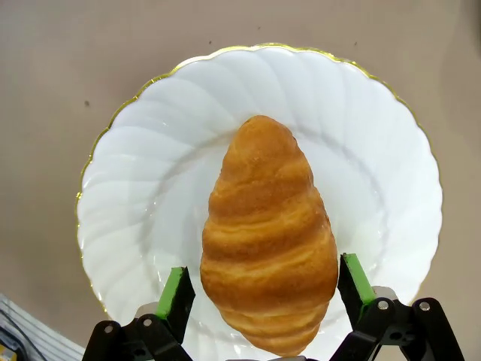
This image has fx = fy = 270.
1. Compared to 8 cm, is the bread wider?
no
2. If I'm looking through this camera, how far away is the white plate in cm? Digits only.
13.4
